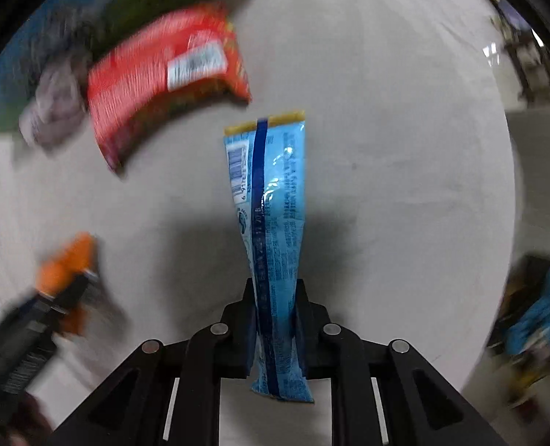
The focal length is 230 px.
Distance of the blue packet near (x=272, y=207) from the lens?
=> In camera coordinates, the blue packet near (x=272, y=207) has a depth of 8.2cm.
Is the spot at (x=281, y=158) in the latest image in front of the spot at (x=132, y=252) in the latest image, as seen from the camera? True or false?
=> True.
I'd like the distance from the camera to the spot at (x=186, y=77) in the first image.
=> The spot at (x=186, y=77) in the first image has a depth from the camera of 9.0cm.
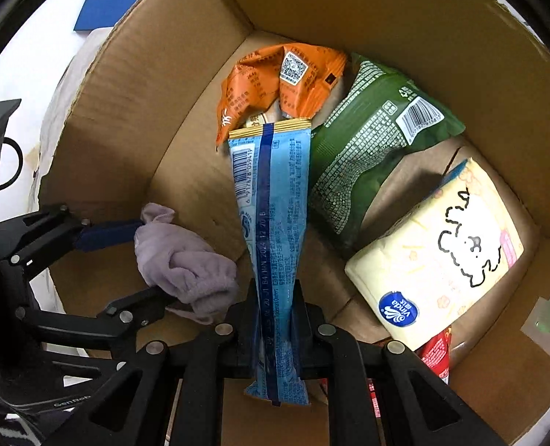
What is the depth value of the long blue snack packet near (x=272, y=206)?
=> The long blue snack packet near (x=272, y=206) appears at a camera distance of 9.2cm.
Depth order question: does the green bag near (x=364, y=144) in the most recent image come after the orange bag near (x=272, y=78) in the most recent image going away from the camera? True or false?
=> False.
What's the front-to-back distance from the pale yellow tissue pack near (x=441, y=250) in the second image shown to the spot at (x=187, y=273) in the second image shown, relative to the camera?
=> The spot at (x=187, y=273) in the second image shown is more remote from the camera than the pale yellow tissue pack near (x=441, y=250) in the second image shown by 5.9cm.
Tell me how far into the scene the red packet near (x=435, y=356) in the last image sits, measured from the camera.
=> Relative to the camera, the red packet near (x=435, y=356) in the last image sits at a depth of 8.7cm.
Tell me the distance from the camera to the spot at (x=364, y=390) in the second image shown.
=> Along the camera's viewing axis, the spot at (x=364, y=390) in the second image shown is 4.4cm out.
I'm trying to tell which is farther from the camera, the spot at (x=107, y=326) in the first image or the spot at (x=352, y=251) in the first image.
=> Depth comparison of the spot at (x=107, y=326) in the first image and the spot at (x=352, y=251) in the first image: the farther is the spot at (x=107, y=326) in the first image.
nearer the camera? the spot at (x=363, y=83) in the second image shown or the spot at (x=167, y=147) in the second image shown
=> Looking at the spot at (x=363, y=83) in the second image shown and the spot at (x=167, y=147) in the second image shown, the camera sits closer to the spot at (x=363, y=83) in the second image shown.
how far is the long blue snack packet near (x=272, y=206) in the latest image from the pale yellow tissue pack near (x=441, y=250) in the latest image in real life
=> The 3D distance between the pale yellow tissue pack near (x=441, y=250) in the latest image and the long blue snack packet near (x=272, y=206) in the latest image comes to 6.9cm.
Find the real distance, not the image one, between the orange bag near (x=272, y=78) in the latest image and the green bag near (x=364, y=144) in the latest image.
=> The orange bag near (x=272, y=78) in the latest image and the green bag near (x=364, y=144) in the latest image are 7.2cm apart.
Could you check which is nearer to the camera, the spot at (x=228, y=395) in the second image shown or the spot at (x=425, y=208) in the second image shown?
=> The spot at (x=228, y=395) in the second image shown and the spot at (x=425, y=208) in the second image shown differ in depth, and the closer of them is the spot at (x=425, y=208) in the second image shown.
